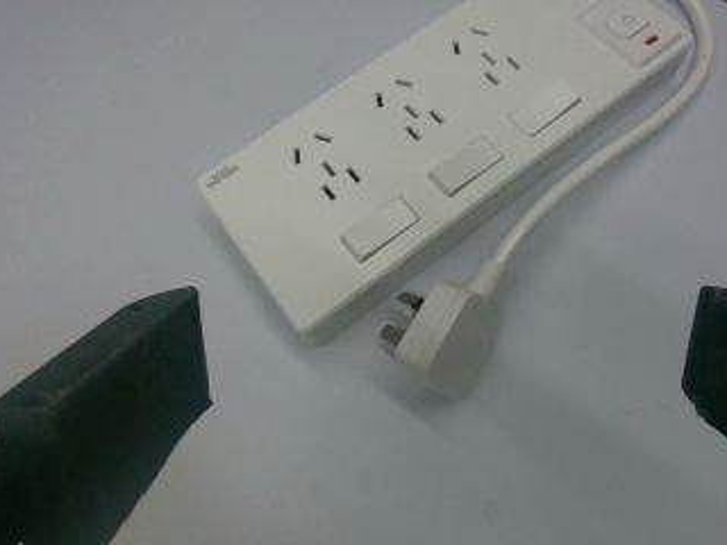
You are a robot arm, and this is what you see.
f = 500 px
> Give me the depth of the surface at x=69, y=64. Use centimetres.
28.5 centimetres.
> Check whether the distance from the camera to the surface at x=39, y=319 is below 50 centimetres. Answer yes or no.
Yes.
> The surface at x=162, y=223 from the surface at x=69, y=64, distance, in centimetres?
12.4 centimetres.
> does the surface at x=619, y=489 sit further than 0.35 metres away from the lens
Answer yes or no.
No.
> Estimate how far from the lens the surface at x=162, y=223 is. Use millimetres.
240 millimetres.
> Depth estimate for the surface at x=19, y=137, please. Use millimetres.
271 millimetres.
